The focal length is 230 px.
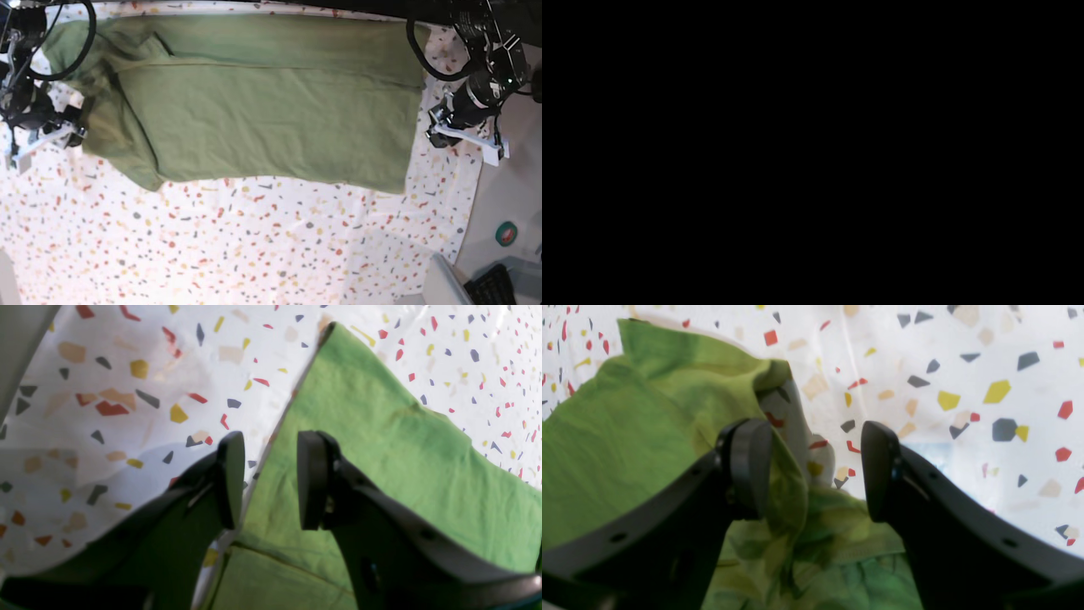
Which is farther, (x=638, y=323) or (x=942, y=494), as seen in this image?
(x=638, y=323)

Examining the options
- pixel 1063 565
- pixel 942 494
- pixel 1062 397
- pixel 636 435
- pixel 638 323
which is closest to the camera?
pixel 1063 565

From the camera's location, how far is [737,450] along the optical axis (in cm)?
8.2

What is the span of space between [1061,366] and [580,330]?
360 millimetres

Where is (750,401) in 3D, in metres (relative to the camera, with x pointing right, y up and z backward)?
(-0.034, 0.030, -0.127)

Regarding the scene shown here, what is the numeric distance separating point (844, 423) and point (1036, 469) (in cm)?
11.7

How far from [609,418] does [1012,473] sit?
323 millimetres

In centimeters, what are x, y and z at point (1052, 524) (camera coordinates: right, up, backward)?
(14.5, -4.0, -13.8)

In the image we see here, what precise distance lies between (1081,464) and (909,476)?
5.13 inches

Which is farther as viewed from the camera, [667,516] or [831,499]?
[831,499]

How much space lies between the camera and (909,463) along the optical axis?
0.267 ft

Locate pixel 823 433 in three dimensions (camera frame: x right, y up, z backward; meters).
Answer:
(0.007, 0.017, -0.165)

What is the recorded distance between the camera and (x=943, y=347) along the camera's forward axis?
0.14 meters

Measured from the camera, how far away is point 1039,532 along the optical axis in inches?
5.54

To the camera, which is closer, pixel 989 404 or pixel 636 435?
pixel 989 404

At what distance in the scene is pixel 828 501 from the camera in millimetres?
169

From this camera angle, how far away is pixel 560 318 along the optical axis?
0.687 feet

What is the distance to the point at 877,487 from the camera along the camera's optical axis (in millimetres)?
91

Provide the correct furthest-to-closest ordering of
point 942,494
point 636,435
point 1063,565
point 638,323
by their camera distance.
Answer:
1. point 636,435
2. point 638,323
3. point 942,494
4. point 1063,565

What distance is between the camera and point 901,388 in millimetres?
145

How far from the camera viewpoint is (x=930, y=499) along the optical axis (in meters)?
0.07

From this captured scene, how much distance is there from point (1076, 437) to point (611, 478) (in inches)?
14.48

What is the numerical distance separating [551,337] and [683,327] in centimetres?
16.0
